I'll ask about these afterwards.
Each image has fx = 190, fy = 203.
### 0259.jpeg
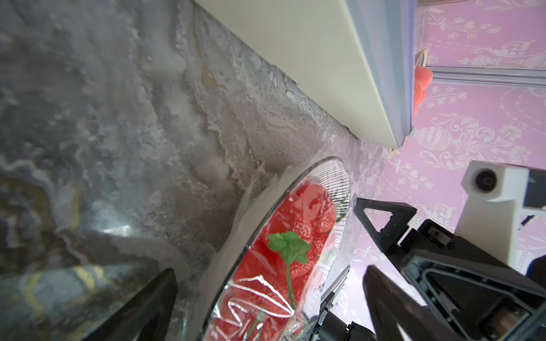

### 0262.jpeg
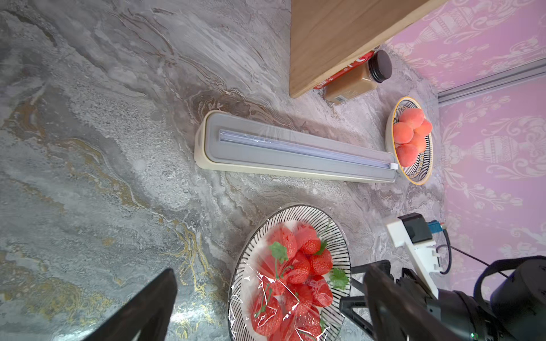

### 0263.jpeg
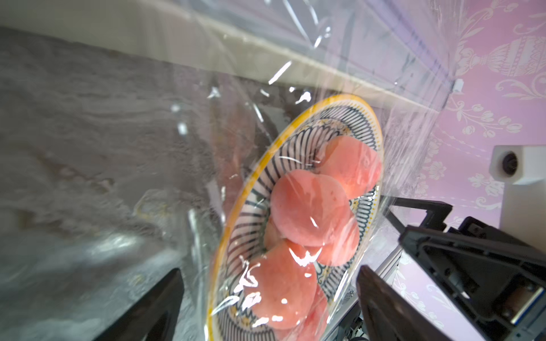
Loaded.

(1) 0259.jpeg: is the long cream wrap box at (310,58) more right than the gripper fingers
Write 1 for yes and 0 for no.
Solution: 1
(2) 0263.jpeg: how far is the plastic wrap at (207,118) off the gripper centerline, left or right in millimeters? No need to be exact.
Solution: The lateral offset of the plastic wrap at (207,118) from the gripper fingertips is 35 mm left.
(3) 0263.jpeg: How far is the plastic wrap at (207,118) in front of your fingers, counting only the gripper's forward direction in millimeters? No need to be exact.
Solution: Ignoring sideways offset, the plastic wrap at (207,118) is ahead of the fingertips along the gripper's axis by 43 mm.
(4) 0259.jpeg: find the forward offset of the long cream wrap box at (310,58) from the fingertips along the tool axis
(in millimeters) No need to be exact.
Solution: Moving straight along its axis, the tool tip reaches the level of the long cream wrap box at (310,58) after 42 mm.
